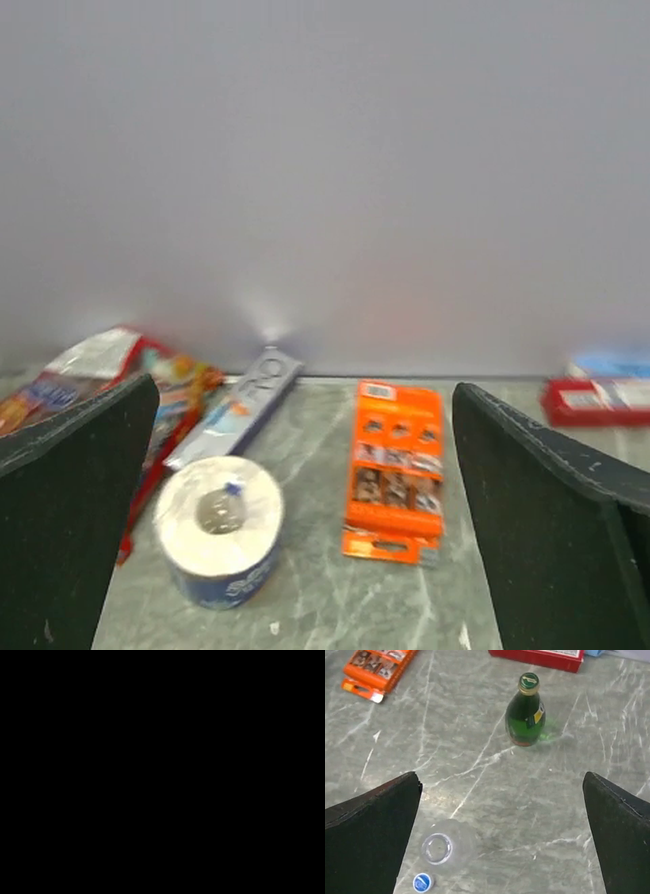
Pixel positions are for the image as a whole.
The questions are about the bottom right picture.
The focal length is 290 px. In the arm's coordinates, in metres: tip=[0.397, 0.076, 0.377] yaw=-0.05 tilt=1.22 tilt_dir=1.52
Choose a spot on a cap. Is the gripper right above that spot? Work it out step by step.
Cap: pixel (423, 882)
Spot straight below the gripper: (512, 827)
Offset right in the image: about -0.141 m
Offset up in the image: about -0.087 m
Image right, in the arm's axes = (cos(yaw), sin(yaw)) = (cos(-0.05), sin(-0.05)) = (0.999, -0.050)
Image up, in the arm's axes = (-sin(yaw), cos(yaw)) = (0.050, 0.999)
Move = offset right * image right + offset up * image up = -0.141 * (0.999, -0.050) + (-0.087) * (0.050, 0.999) = (-0.145, -0.080) m
New position = tip + move = (0.397, 0.076) + (-0.145, -0.080) = (0.252, -0.004) m
Length of the move = sqrt((-0.145)^2 + (-0.080)^2) = 0.166 m
Lined up (within 0.02 m)? 0.166 >= 0.02, so no
